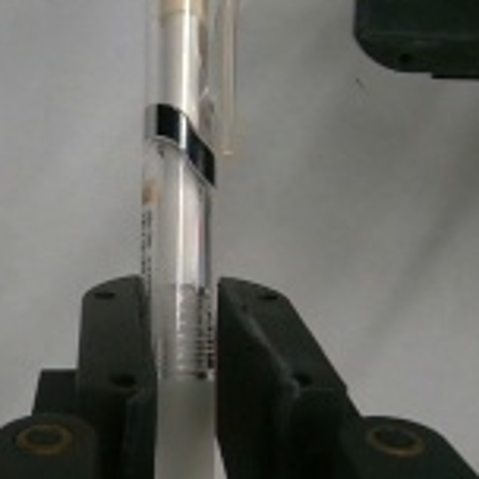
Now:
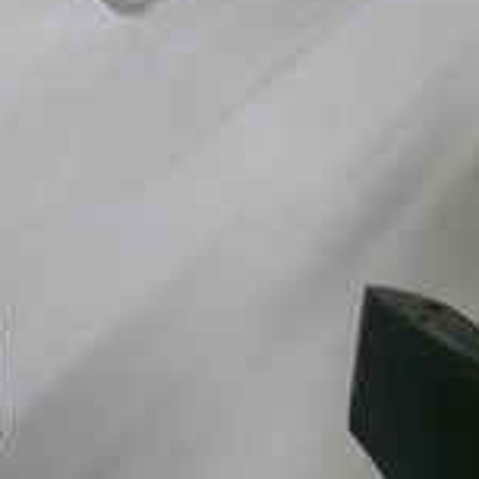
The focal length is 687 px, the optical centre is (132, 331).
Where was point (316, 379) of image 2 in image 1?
[79, 218]
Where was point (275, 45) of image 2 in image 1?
out of view
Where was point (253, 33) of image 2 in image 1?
out of view
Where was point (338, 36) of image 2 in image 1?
out of view
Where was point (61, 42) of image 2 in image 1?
out of view
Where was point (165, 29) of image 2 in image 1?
out of view
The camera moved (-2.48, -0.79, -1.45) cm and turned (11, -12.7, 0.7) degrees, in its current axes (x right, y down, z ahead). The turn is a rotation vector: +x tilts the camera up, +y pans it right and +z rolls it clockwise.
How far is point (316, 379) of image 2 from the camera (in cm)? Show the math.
In image 1: (79, 218)
Lens distortion: small
With the camera's turn undone = (79, 218) rotated by (-11, 12.7, -0.7) degrees = (232, 351)
Disparity in x = 232 - 316 = -84 px
Pixels from centre = 232 - 132 = 100 px
Depth = (focal length × move right - pixels from centre × move ahead) / disparity = (687 × (-2.48) - 100 × (-1.45)) / (-84) = (-1703.76 - (-145)) / (-84) = -1558.76 / (-84) = 18.6 cm
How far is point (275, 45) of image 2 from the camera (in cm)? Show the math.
In image 1: out of view, so can't triangulate
Depth ≈ 21.7 cm
